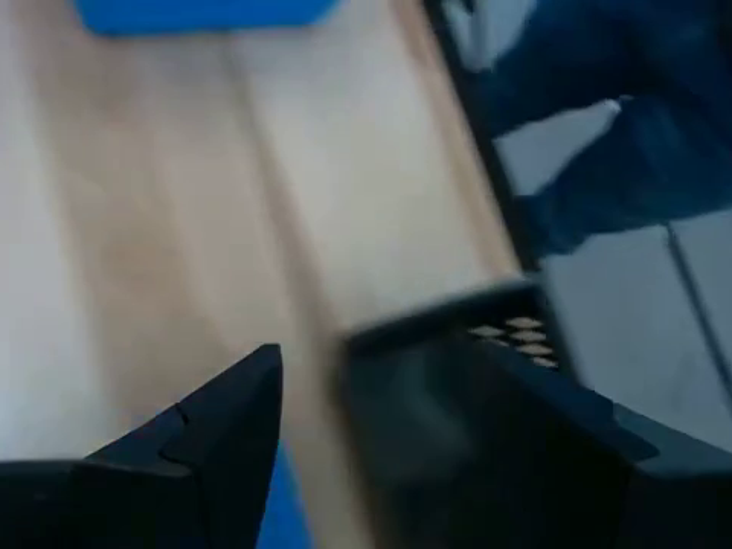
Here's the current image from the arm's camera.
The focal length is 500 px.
Prompt: Distance from camera to point [452, 168]: does it exceed 20 cm?
Response: Yes

Prompt: Find which of point [182, 221] and point [327, 92] lies farther from the camera.
Response: point [327, 92]

Prompt: Could you estimate how far point [353, 99] is from the camera? Give it in centimeters. Digits only.
Response: 28.3

Prompt: Give me the depth of point [109, 308]. Give it in centimeters. Digits only.
Response: 20.1

Prompt: How far back from the lens is point [177, 308]? Give it in centimeters. Digits only.
Response: 21.4

Prompt: What's the camera depth reading for point [356, 334]? Give it in centimeters. Digits only.
Response: 23.6

